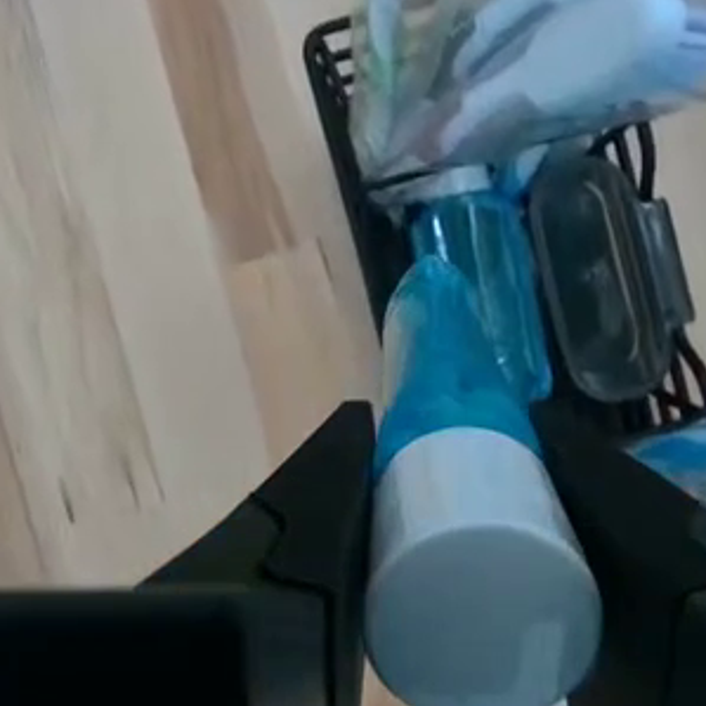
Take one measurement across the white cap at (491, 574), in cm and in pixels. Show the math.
True span ≈ 2.0 cm
Opposite edges: (371, 574), (591, 574)
Span in the image = 591 - 371 = 220 px
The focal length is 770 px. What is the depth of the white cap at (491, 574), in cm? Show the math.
Distance = focal length × true span / span in the image = 770 × 2.0 / 220 = 7.0 cm
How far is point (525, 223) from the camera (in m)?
0.238
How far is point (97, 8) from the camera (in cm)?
28.8
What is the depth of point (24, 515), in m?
0.293
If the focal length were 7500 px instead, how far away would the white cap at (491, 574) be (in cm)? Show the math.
Distance = focal length × true span / span in the image = 7500 × 2.0 / 220 = 68.2 cm
